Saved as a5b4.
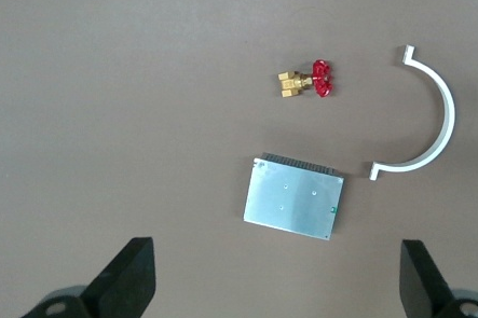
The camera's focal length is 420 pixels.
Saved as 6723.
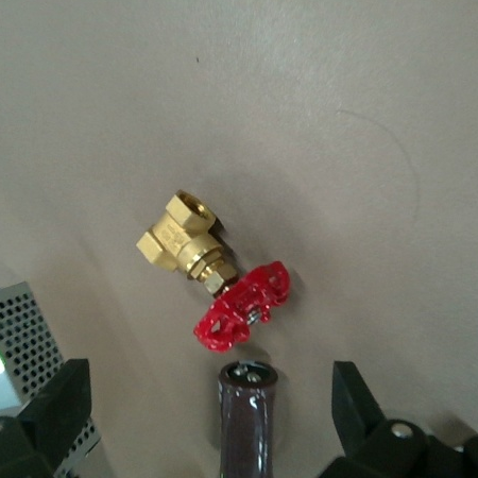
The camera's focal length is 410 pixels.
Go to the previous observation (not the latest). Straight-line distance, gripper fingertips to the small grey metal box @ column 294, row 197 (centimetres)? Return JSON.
{"result_cm": 44.6}

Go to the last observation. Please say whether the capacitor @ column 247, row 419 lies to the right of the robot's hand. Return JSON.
{"result": true}

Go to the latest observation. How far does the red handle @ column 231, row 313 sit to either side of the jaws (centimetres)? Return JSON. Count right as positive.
{"right_cm": 0.8}

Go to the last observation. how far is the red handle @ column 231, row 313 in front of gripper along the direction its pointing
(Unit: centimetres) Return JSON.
{"result_cm": 0.7}

